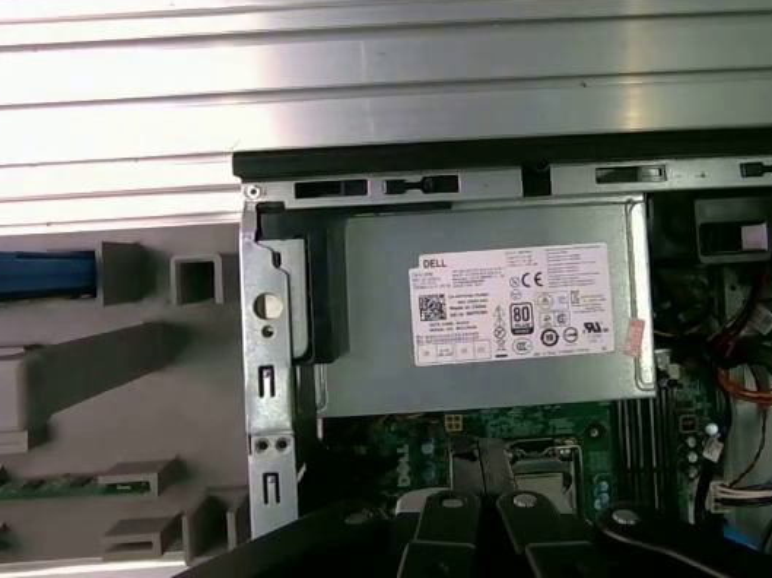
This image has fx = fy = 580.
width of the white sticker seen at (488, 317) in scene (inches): 1.7
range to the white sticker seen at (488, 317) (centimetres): 22.2
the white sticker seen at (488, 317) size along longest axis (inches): 3.0
